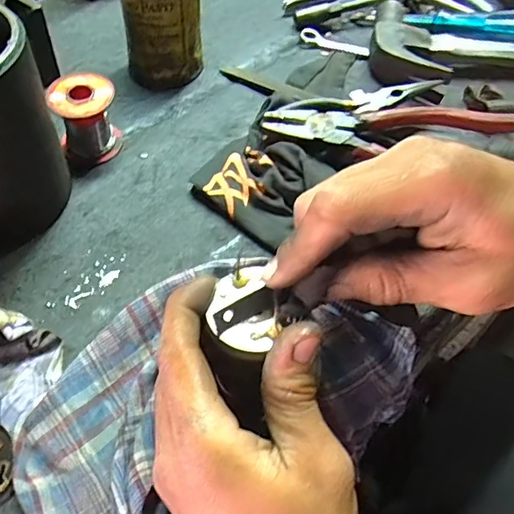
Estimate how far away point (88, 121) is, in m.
0.371
